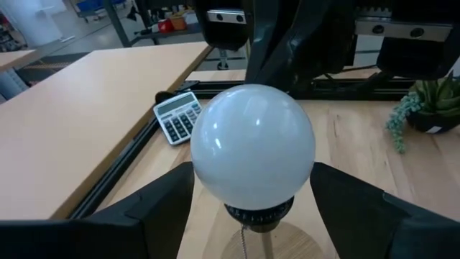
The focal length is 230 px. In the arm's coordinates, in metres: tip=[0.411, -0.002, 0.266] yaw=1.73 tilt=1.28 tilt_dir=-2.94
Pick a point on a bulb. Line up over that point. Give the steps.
Bulb: pixel (251, 147)
Going straight down, the gripper lands at: (253, 172)
Offset right in the image ≈ 0.001 m
Offset up in the image ≈ -0.005 m, after correcting for the viewing angle (in raw pixels, the point is above the landing spot)
Image right, in the arm's axes = (cos(yaw), sin(yaw)) = (cos(1.73), sin(1.73)) = (-0.159, 0.987)
Image up, in the arm's axes = (-sin(yaw), cos(yaw)) = (-0.987, -0.159)
Move = offset right * image right + offset up * image up = 0.001 * (-0.159, 0.987) + (-0.005) * (-0.987, -0.159) = (0.005, 0.002) m
Target = tip + move = (0.411, -0.002) + (0.005, 0.002) = (0.416, 0.000) m
Length of the move = sqrt(0.005^2 + 0.002^2) = 0.005 m
Lined up before moving (within 0.02 m)? 0.005 < 0.02, so yes
